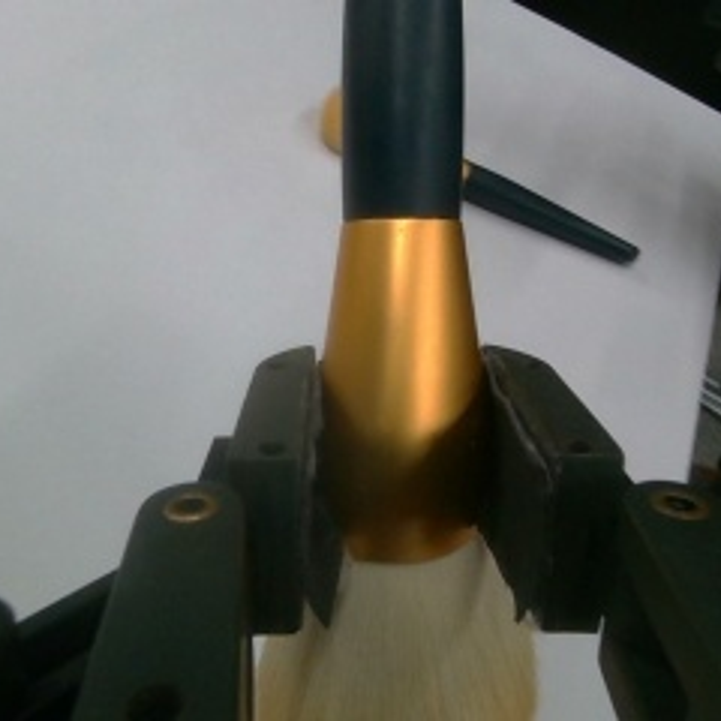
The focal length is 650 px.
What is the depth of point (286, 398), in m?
0.08
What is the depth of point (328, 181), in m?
0.31
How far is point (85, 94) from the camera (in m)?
0.29
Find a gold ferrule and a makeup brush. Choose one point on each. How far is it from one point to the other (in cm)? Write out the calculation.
Gold ferrule: pixel (401, 368), depth ≈ 7.9 cm
Makeup brush: pixel (422, 653), depth ≈ 7.9 cm
Difference across the image ≈ 3.5 cm
Depth difference = 7.9 - 7.9 = 0.0 cm
Total distance = sqrt(difference across the image^2 + depth difference^2) = sqrt(3.5^2 + 0.0^2) = 3.5 cm
